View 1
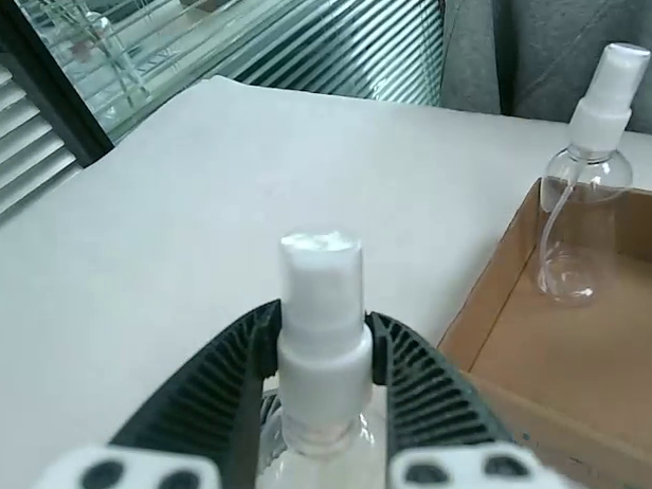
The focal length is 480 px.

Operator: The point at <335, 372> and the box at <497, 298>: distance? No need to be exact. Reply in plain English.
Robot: Approximately 0.19 m.
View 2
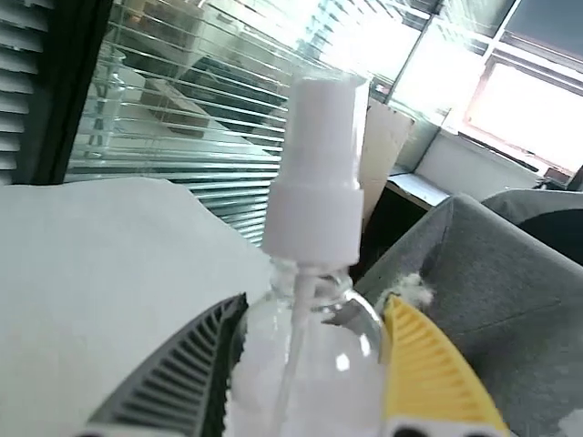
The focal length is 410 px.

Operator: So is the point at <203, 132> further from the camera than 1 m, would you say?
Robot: no
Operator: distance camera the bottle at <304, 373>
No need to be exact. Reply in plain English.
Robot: It's roughly 0.09 m from the lens.
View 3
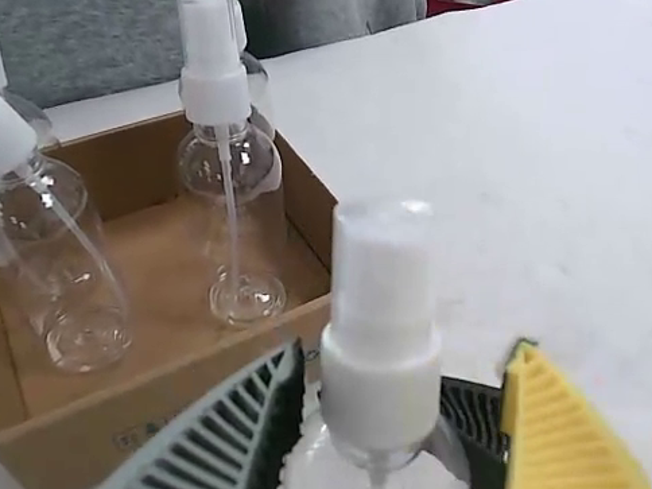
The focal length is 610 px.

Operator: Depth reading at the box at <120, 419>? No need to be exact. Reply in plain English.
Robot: The camera is 0.22 m from the box at <120, 419>.
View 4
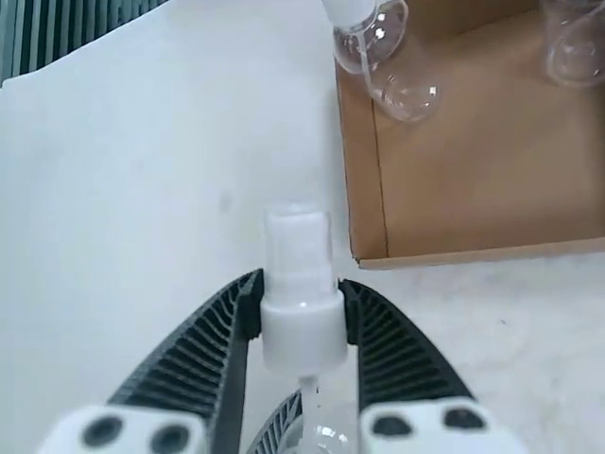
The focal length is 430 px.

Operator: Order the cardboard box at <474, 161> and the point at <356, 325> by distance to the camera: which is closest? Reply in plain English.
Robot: The point at <356, 325> is nearer.
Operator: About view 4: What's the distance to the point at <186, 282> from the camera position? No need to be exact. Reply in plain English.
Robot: 0.38 m from the camera.
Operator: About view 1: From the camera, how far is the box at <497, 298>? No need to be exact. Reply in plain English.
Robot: Estimated at 0.29 m.
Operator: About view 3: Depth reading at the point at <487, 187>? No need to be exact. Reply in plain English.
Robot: About 0.37 m from the camera.
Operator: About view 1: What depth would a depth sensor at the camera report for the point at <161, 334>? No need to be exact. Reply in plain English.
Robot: That's 0.37 m.
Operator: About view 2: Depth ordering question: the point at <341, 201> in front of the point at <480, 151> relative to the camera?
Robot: yes
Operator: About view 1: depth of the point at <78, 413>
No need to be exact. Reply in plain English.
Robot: It's 0.34 m away.
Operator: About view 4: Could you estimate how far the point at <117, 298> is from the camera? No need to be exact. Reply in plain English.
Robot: About 0.42 m from the camera.
